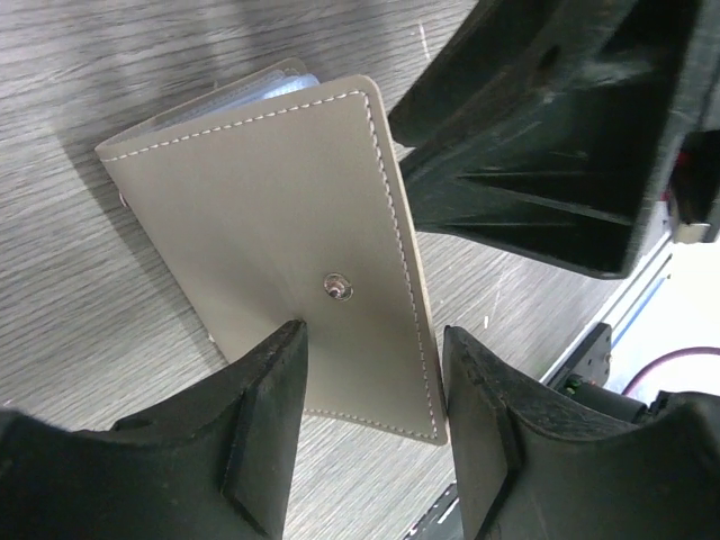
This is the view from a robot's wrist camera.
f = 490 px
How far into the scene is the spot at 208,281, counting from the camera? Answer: approximately 15.2 cm
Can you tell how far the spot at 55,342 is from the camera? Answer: approximately 14.1 cm
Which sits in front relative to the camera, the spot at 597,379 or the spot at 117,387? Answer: the spot at 117,387
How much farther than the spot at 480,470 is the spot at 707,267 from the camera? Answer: approximately 47.1 cm
